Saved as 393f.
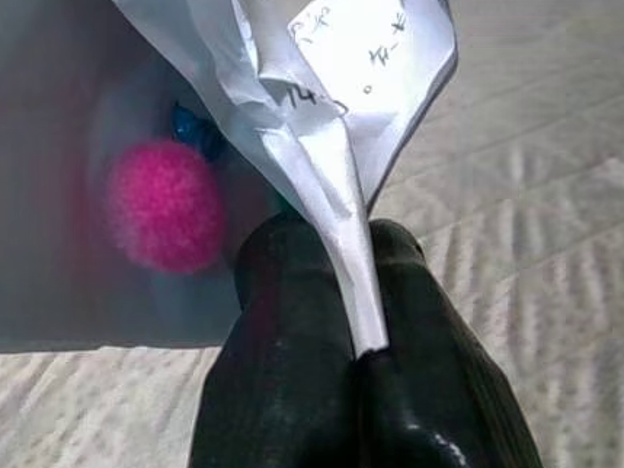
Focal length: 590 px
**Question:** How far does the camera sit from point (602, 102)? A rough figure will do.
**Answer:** It's 31 in away.

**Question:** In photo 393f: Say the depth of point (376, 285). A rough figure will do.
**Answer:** 3 in.

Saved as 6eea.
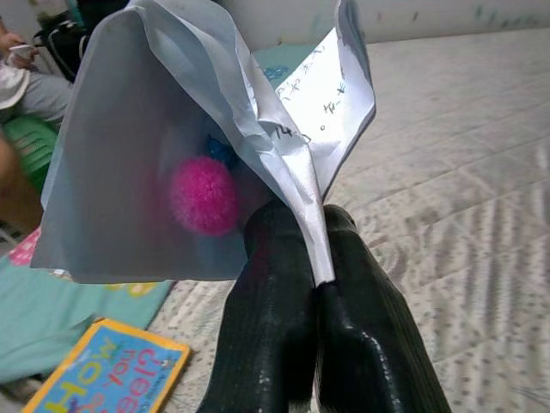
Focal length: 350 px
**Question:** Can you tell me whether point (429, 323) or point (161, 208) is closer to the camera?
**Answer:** Point (161, 208), it seems.

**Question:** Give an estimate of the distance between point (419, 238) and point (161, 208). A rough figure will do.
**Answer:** 20 in or so.

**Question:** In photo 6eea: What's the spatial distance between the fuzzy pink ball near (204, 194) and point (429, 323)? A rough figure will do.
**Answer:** Approximately 17 in.

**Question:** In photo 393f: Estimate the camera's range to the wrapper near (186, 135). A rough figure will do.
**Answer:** About 4 in.

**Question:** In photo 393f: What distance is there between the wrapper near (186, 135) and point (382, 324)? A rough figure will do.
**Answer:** About 2 in, straight-line.

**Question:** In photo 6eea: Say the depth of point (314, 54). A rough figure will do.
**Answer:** 5 in or so.

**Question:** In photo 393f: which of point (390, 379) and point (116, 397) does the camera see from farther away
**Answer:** I think point (116, 397).

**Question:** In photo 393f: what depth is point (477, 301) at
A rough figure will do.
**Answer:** 22 in or so.

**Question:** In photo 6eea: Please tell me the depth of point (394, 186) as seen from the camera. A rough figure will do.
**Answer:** Roughly 25 in from the viewpoint.

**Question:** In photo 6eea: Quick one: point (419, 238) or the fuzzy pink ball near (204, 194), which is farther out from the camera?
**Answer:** It would be point (419, 238).

